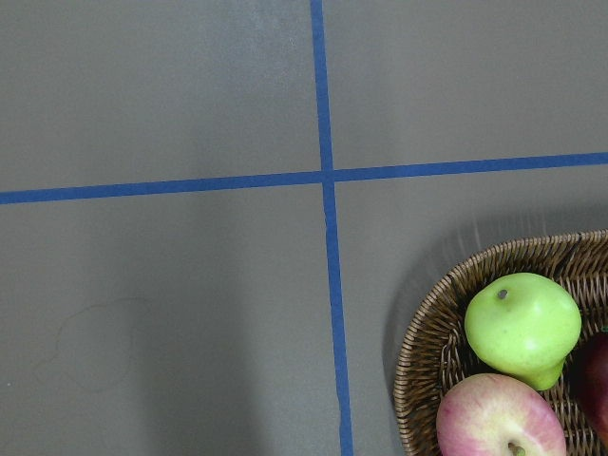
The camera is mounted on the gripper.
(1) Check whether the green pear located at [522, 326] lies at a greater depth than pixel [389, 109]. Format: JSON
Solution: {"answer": false}
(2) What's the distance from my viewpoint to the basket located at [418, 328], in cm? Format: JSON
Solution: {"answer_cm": 32.3}
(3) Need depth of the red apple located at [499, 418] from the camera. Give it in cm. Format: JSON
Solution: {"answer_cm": 28.3}
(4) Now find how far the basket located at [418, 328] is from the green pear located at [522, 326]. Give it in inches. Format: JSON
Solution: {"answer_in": 2.7}
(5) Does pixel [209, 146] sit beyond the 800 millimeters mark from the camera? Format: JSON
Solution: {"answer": false}
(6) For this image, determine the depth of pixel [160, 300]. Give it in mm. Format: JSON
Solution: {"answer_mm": 359}
